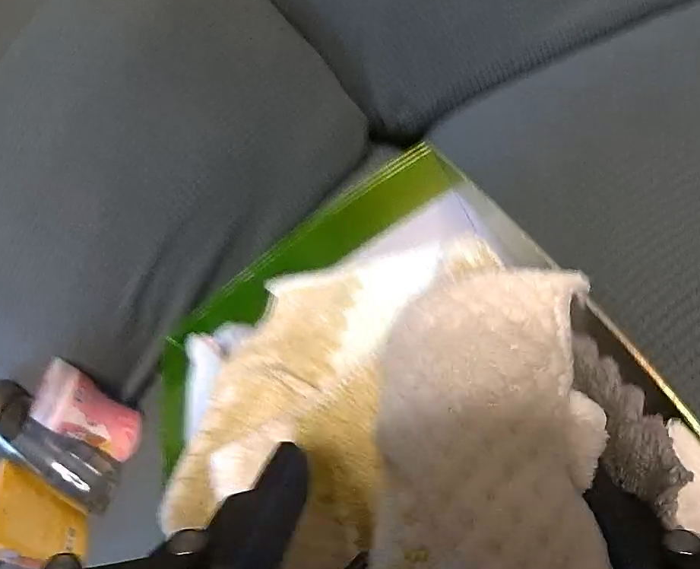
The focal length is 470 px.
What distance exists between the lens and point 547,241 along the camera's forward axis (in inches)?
10.03

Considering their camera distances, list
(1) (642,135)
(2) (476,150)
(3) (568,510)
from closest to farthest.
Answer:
(3) (568,510)
(1) (642,135)
(2) (476,150)

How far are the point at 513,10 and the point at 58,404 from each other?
1.762 feet

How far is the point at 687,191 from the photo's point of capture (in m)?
0.21

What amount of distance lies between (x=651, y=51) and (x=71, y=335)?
1.936 feet

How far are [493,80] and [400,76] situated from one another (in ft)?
0.29

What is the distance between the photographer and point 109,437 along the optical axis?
38.9 cm

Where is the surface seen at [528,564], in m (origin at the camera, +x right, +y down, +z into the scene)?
(0.030, 0.049, 0.068)

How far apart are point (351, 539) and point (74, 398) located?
0.36 m

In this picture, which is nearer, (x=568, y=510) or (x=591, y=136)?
(x=568, y=510)

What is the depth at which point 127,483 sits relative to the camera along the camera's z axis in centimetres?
37.5

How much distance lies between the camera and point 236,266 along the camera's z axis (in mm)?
420

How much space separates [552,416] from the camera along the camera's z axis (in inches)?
3.40

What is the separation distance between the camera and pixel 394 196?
0.26 metres

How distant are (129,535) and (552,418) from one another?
0.38 meters

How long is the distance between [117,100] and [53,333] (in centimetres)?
21.8

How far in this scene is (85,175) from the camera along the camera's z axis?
1.153ft

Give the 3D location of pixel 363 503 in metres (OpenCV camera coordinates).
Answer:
(0.002, 0.058, 0.115)

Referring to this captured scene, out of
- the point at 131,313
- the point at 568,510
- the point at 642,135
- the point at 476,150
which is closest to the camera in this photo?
the point at 568,510

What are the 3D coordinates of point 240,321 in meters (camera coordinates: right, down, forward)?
(-0.067, 0.021, 0.281)

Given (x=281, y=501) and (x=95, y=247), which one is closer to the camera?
(x=281, y=501)

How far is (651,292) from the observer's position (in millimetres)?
193

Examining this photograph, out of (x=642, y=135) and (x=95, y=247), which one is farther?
(x=95, y=247)
